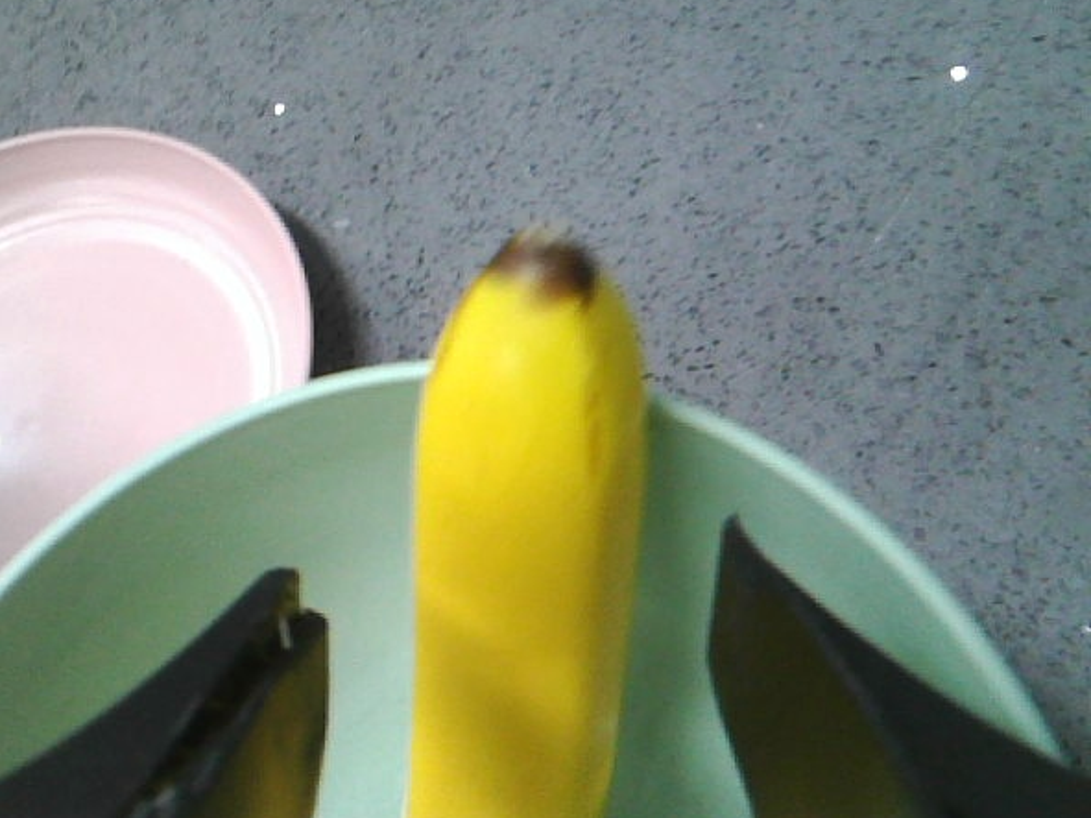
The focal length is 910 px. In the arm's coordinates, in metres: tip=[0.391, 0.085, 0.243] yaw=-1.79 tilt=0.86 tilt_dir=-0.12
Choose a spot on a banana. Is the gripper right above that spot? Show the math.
Banana: at (528, 514)
Spot straight below the gripper: (544, 686)
Offset right in the picture ≈ 0.001 m
Offset up in the picture ≈ 0.021 m
Picture right, in the arm's axes = (cos(yaw), sin(yaw)) = (cos(-1.79), sin(-1.79)) = (-0.217, -0.976)
Picture up, in the arm's axes = (-sin(yaw), cos(yaw)) = (0.976, -0.217)
Move = offset right × picture right + offset up × picture up = 0.001 × (-0.217, -0.976) + 0.021 × (0.976, -0.217) = (0.020, -0.006) m
Goal = tip + move = (0.391, 0.085) + (0.020, -0.006) = (0.411, 0.079) m
Length of the move = √(0.020² + (-0.006)²) = 0.021 m
Lined up (within 0.02 m)? 0.021 ≥ 0.02, so no
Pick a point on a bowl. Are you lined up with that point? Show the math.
Bowl: at (133, 569)
Spot straight below the gripper: (544, 686)
Offset right in the picture ≈ -0.084 m
Offset up in the picture ≈ 0.028 m
Picture right, in the arm's axes = (cos(yaw), sin(yaw)) = (cos(-1.79), sin(-1.79)) = (-0.217, -0.976)
Picture up, in the arm's axes = (-sin(yaw), cos(yaw)) = (0.976, -0.217)
Move = offset right × picture right + offset up × picture up = -0.084 × (-0.217, -0.976) + 0.028 × (0.976, -0.217) = (0.046, 0.076) m
Goal = tip + move = (0.391, 0.085) + (0.046, 0.076) = (0.437, 0.161) m
Length of the move = √(0.046² + 0.076²) = 0.089 m
Lined up (within 0.02 m)? 0.089 ≥ 0.02, so no
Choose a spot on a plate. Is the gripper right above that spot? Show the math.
Plate: at (78, 311)
Spot straight below the gripper: (544, 686)
Offset right in the picture ≈ -0.161 m
Offset up in the picture ≈ 0.143 m
Picture right, in the arm's axes = (cos(yaw), sin(yaw)) = (cos(-1.79), sin(-1.79)) = (-0.217, -0.976)
Picture up, in the arm's axes = (-sin(yaw), cos(yaw)) = (0.976, -0.217)
Move = offset right × picture right + offset up × picture up = -0.161 × (-0.217, -0.976) + 0.143 × (0.976, -0.217) = (0.175, 0.126) m
Goal = tip + move = (0.391, 0.085) + (0.175, 0.126) = (0.566, 0.211) m
Length of the move = √(0.175² + 0.126²) = 0.216 m
Lined up (within 0.02 m)? 0.216 ≥ 0.02, so no
